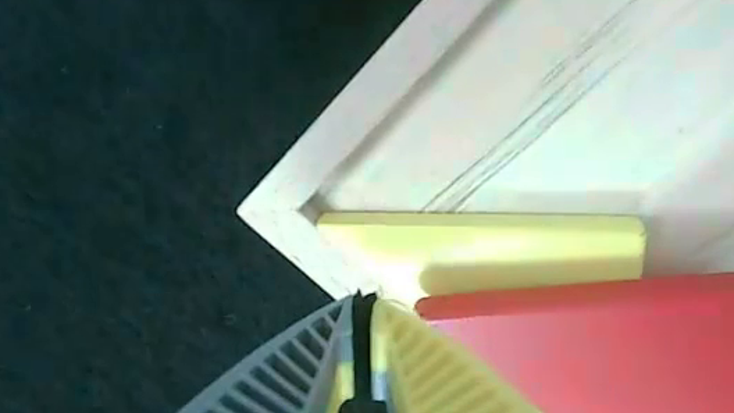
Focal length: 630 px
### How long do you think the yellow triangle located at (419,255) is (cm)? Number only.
6.2

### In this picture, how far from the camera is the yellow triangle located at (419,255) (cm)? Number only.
13.9

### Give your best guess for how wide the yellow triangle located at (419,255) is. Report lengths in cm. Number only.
1.7

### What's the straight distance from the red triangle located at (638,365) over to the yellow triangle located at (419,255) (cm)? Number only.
5.1

